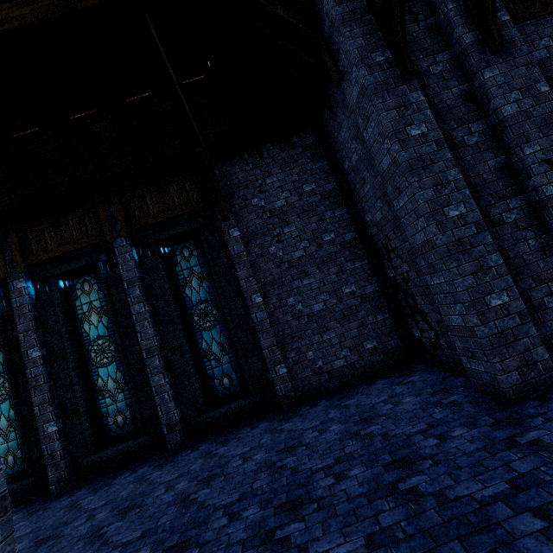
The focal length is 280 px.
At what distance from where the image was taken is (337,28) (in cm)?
503

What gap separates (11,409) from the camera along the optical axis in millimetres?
7559

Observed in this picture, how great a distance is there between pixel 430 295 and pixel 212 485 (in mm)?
5313

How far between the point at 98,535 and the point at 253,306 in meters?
4.98

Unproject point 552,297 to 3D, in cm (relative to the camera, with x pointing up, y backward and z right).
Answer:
(-34, -445, 444)

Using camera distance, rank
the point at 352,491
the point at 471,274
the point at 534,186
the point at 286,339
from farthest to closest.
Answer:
the point at 286,339
the point at 534,186
the point at 471,274
the point at 352,491

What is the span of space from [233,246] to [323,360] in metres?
3.89

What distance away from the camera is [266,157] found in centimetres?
809

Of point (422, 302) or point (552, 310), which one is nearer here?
point (552, 310)

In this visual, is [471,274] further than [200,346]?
No

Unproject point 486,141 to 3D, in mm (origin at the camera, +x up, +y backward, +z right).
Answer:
(2373, -4852, 3692)

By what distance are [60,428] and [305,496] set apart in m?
7.01

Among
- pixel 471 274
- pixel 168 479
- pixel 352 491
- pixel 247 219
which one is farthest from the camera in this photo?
pixel 247 219

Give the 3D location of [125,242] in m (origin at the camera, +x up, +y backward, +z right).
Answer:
(0.95, -7.69, -4.19)

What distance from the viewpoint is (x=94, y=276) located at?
26.5 ft

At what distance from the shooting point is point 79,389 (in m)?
7.30

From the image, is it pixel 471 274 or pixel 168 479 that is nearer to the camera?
pixel 471 274

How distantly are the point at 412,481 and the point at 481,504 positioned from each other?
72cm

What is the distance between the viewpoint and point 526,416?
3.59 m

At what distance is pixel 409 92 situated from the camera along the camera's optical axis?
15.4 feet

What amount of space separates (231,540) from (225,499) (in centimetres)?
91

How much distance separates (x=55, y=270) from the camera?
7703 mm

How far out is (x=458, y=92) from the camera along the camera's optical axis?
16.4 feet
